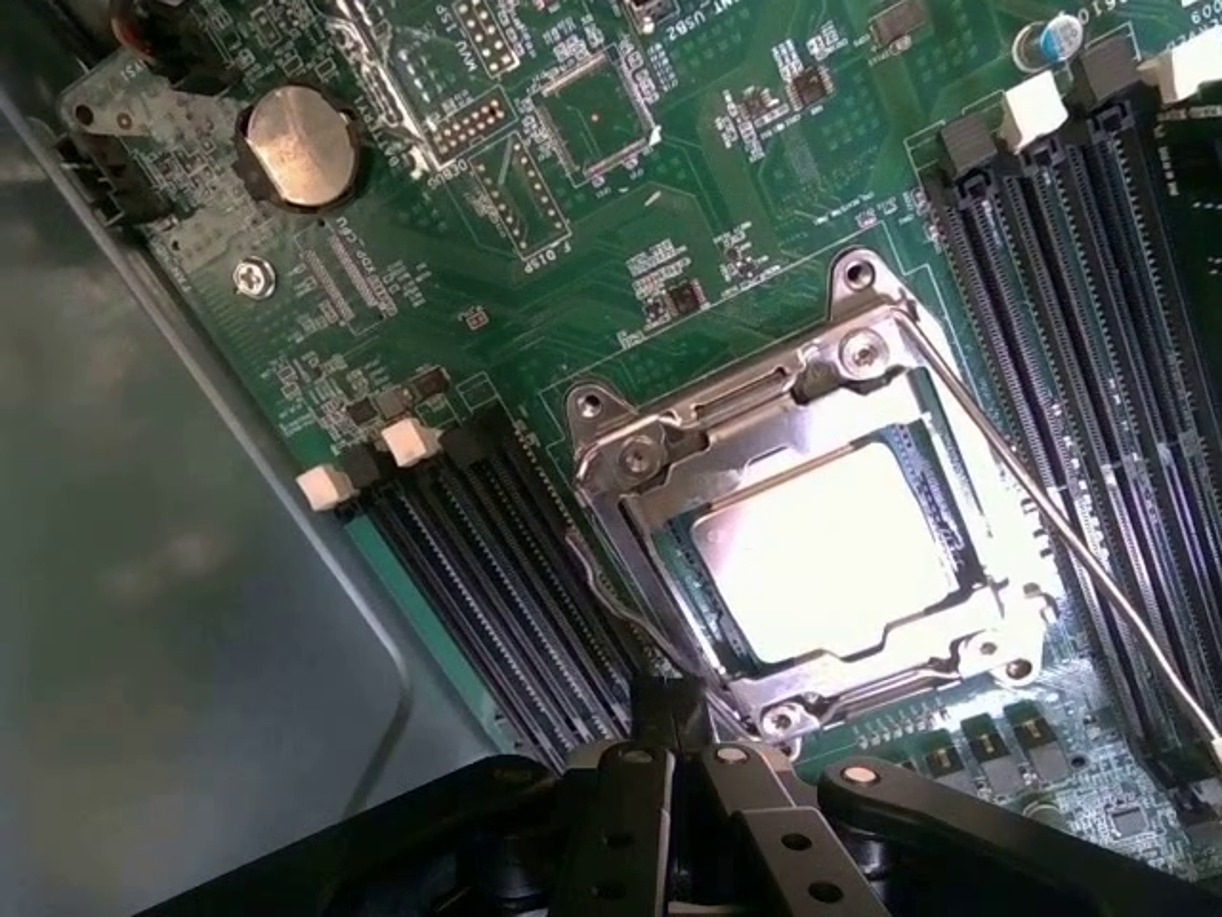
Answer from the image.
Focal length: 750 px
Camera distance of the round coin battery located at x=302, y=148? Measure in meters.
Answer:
0.133 m
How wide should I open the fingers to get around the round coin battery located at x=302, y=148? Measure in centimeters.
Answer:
1.9 cm
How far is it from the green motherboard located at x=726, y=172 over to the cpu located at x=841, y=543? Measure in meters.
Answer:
0.074 m
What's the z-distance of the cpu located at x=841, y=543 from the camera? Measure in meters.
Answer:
0.149 m
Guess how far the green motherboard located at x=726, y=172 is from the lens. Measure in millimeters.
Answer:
133 mm
